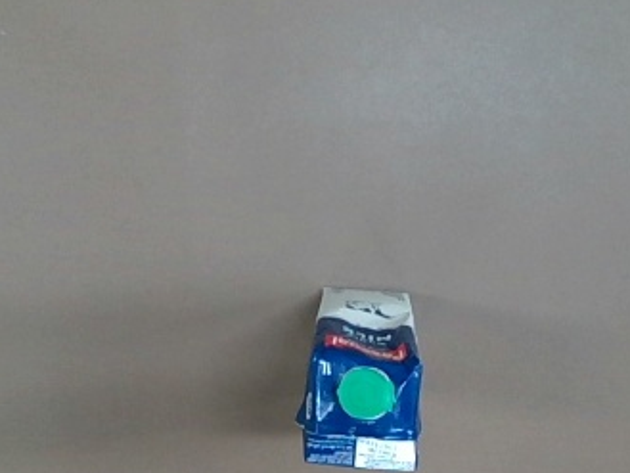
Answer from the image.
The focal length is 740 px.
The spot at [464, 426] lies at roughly 0.66 metres from the camera.
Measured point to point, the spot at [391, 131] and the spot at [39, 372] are 0.38 metres apart.
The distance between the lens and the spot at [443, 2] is 0.63 metres.
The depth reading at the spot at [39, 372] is 0.67 metres.
